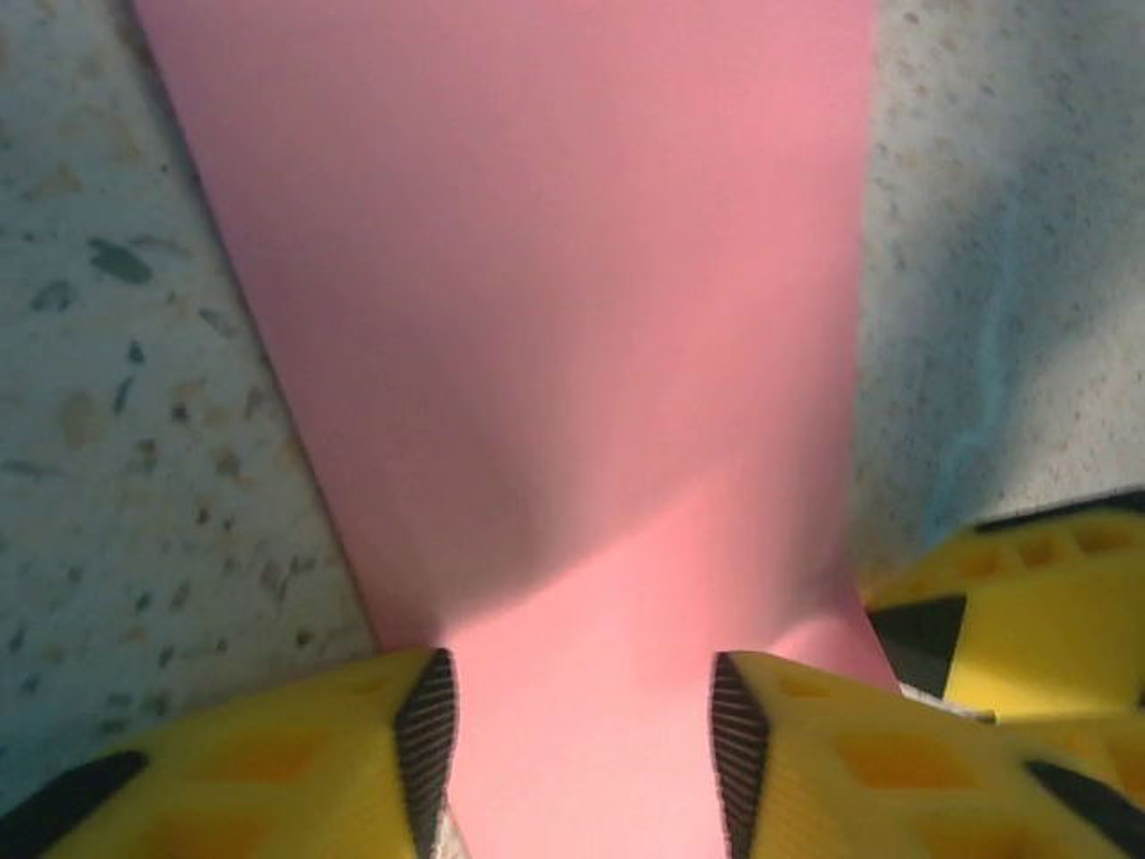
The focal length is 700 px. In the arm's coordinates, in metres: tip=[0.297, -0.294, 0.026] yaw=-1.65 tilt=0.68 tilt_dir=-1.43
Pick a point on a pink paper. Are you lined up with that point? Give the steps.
Pink paper: at (542, 237)
Spot straight below the gripper: (523, 633)
Error right in the image ≈ 0.004 m
Error up in the image ≈ 0.056 m
Image right, in the arm's axes = (cos(yaw), sin(yaw)) = (cos(-1.65), sin(-1.65)) = (-0.079, -0.997)
Image up, in the arm's axes = (-sin(yaw), cos(yaw)) = (0.997, -0.079)
Move = error right × image right + error up × image up = 0.004 × (-0.079, -0.997) + 0.056 × (0.997, -0.079) = (0.056, -0.008) m
New position = tip + move = (0.297, -0.294) + (0.056, -0.008) = (0.353, -0.302) m
Distance to move = √(0.056² + (-0.008)²) = 0.057 m
Lined up (within 0.02 m)? 0.057 ≥ 0.02, so no
